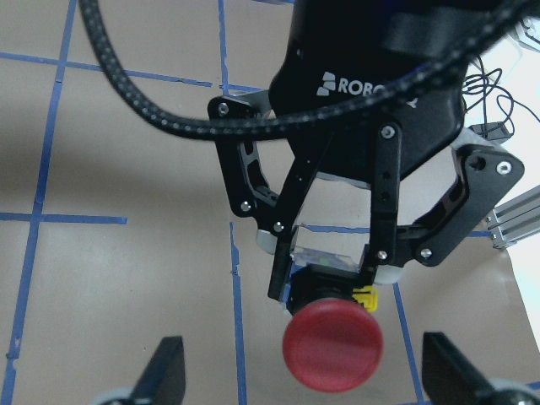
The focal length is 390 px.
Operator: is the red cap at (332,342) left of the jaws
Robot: No
